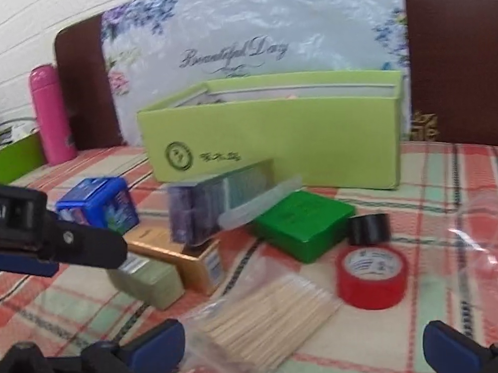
**Would pulling the pink bottle @ [45, 88] to the left bring it closer to the centre of the photo?**
no

**Suppose the black tape roll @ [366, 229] gets bumped leftward in the photo. Does that move it toward the centre?**
yes

**Sweeping across the picture rightward, which of the pink bottle @ [45, 88] or the black tape roll gets touched last?**
the black tape roll

